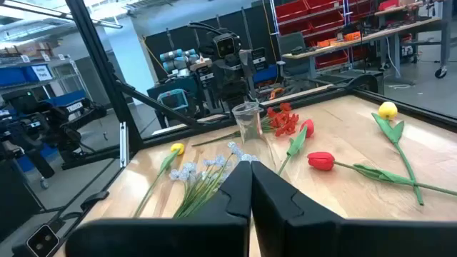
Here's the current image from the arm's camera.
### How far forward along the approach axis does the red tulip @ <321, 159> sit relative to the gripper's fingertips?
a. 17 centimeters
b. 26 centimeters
b

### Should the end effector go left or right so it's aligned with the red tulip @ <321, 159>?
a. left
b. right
b

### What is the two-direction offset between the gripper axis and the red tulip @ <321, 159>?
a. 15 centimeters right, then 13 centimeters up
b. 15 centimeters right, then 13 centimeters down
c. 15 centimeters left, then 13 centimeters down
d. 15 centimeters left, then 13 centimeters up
b

